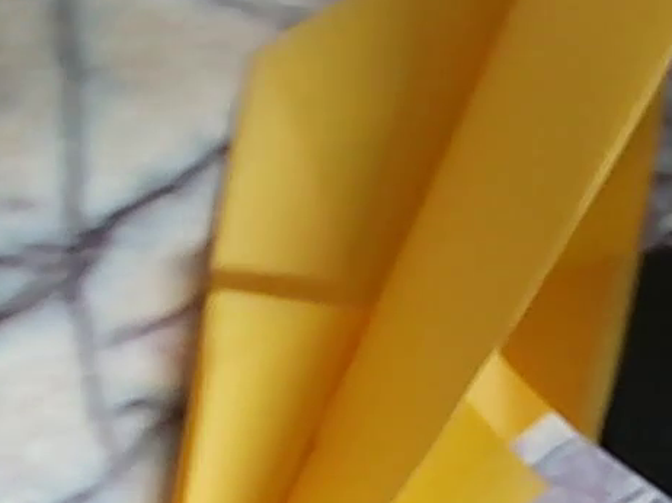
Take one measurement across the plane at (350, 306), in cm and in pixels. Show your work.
Real size ≈ 7.5 cm
Opposite edges: (206, 263), (610, 384)
Size in pixels = √((610 − 206)² + (384 − 263)²) = 422 px
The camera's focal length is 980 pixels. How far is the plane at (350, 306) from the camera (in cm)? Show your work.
Distance from the camera = focal length × real size ÷ size in pixels = 980 × 7.5 ÷ 422 = 17.4 cm
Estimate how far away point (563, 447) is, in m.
0.23
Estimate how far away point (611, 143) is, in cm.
14.7
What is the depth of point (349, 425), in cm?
16.6
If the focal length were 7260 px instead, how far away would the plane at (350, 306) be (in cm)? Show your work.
Distance from the camera = focal length × real size ÷ size in pixels = 7260 × 7.5 ÷ 422 = 129.0 cm
